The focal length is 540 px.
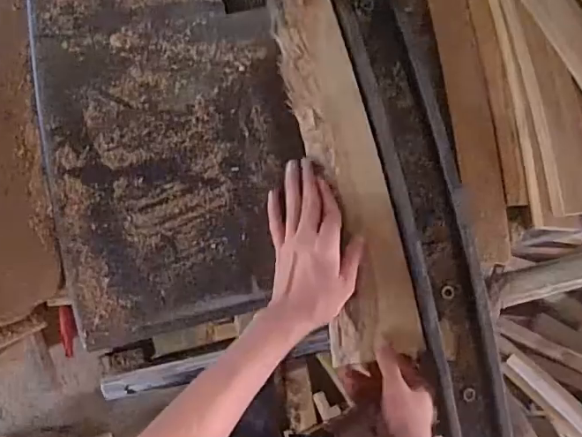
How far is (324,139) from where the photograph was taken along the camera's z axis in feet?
2.018

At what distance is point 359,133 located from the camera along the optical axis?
61.0 cm

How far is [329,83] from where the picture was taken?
24.28 inches

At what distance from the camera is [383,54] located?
2.010 feet

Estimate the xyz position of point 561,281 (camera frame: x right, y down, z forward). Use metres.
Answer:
(0.362, 0.071, 0.660)

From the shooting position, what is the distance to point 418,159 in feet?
1.970

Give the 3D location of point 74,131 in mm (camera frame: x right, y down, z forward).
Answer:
(-267, -116, 636)

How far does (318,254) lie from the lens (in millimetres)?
547

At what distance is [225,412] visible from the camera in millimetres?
461

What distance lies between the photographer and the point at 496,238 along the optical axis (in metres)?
0.590

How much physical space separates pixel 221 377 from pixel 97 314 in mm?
214

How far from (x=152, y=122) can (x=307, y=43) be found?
0.206 meters

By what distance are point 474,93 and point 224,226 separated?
0.336 metres

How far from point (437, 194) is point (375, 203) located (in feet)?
0.246

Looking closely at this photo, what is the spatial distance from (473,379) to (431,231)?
177 millimetres

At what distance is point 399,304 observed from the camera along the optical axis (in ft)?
1.891

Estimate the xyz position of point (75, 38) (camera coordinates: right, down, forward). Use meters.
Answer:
(-0.280, -0.248, 0.654)
